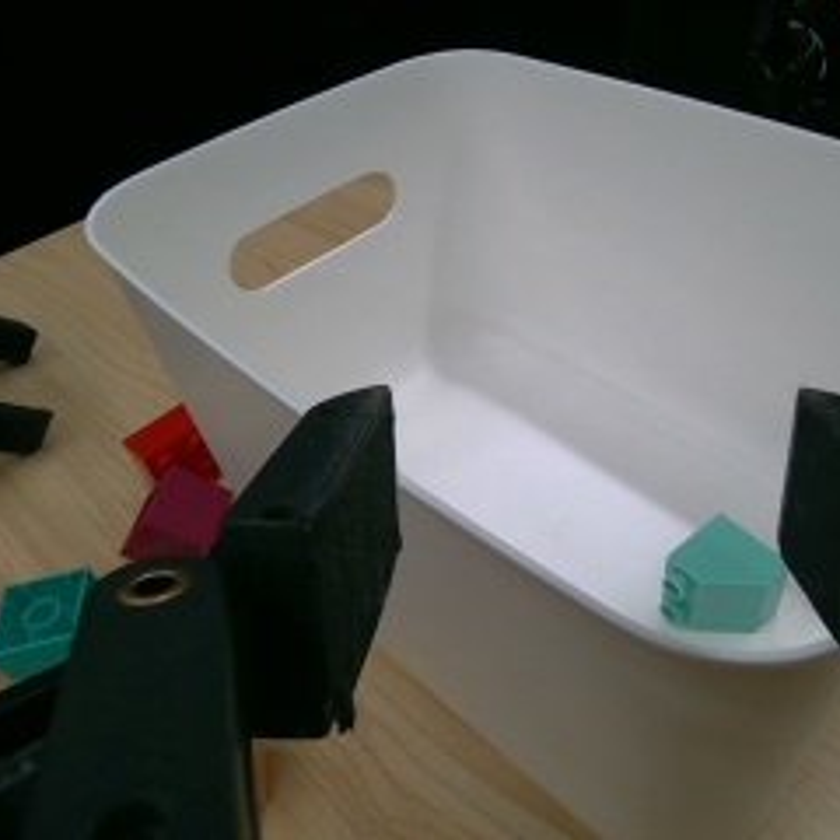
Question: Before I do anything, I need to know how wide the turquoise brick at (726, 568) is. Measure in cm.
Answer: 4.2 cm

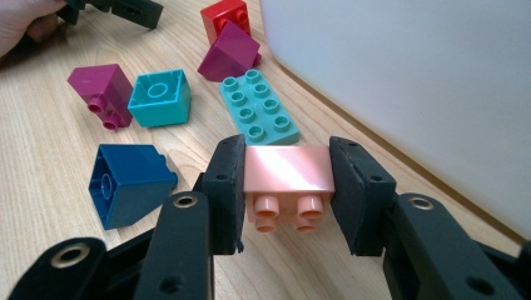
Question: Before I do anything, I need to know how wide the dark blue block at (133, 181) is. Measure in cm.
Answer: 4.4 cm

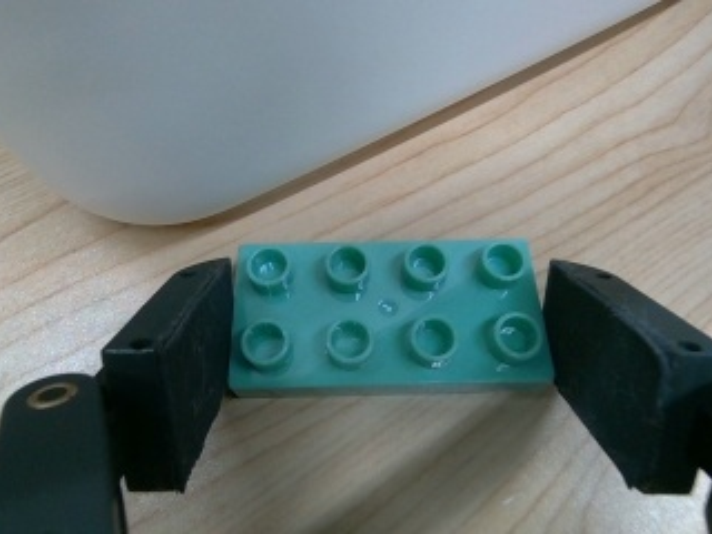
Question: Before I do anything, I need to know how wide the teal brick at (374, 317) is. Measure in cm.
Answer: 2.8 cm

